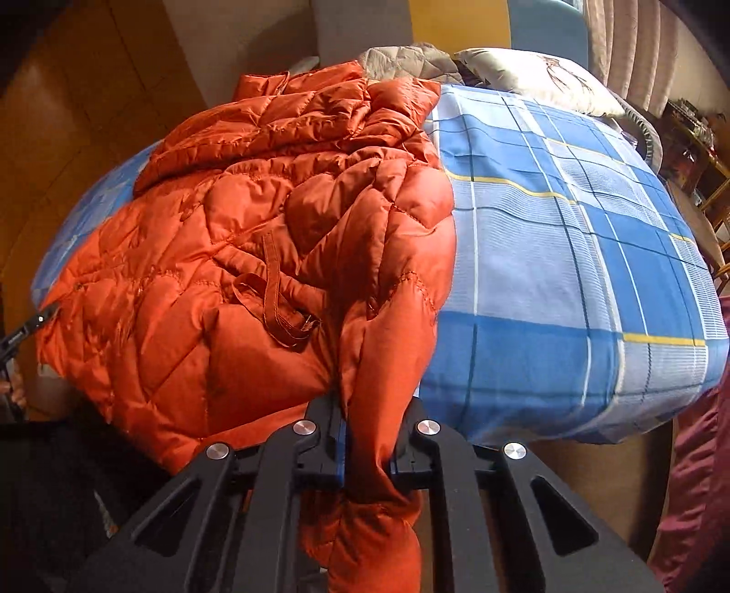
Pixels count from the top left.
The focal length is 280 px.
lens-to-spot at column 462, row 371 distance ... 0.166 m
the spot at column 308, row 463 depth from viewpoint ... 0.068 m
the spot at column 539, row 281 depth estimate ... 0.195 m
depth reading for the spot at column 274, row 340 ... 0.138 m
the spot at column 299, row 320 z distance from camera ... 0.143 m
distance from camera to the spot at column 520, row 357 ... 0.165 m
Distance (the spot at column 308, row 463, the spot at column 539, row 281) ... 0.213 m
